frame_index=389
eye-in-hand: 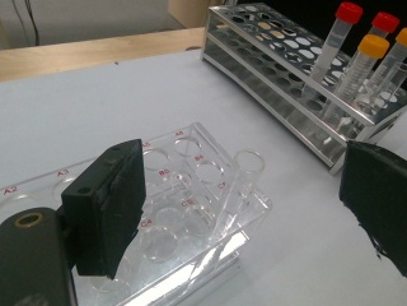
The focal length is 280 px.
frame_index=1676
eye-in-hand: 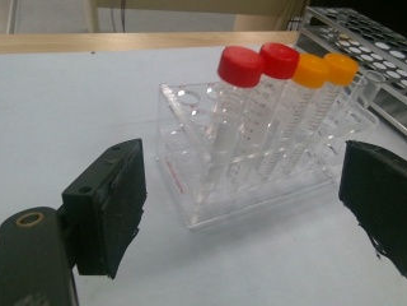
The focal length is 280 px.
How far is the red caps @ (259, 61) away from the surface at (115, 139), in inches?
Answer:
6.7 inches.
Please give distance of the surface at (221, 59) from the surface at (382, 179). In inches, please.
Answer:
3.3 inches.
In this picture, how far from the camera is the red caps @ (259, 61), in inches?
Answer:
5.0 inches.
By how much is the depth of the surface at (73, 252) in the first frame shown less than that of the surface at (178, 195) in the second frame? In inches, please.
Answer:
6.1 inches.
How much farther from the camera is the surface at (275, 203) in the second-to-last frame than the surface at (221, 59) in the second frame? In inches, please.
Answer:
4.8 inches.
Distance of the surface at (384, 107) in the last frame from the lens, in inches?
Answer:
13.7 inches.
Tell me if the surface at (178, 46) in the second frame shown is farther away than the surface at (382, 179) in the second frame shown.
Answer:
Yes.
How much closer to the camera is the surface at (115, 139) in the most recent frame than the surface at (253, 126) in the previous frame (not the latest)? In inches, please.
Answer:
2.4 inches.
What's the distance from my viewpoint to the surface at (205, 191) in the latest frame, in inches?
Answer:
7.1 inches.
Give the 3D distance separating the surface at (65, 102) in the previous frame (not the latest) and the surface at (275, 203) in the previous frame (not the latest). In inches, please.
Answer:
9.2 inches.
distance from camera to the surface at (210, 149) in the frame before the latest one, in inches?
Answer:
7.1 inches.
